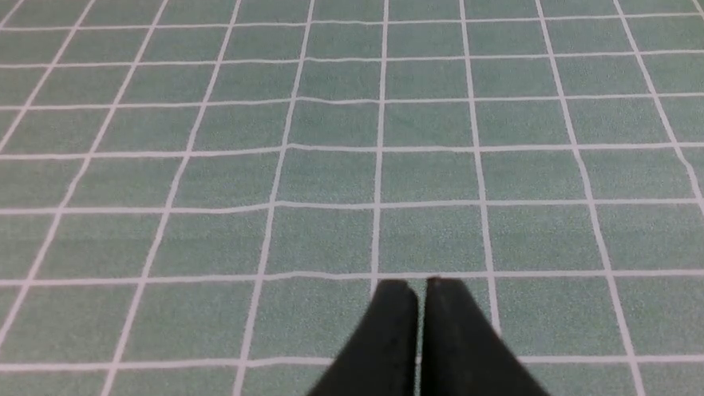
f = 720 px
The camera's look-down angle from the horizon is 45°.
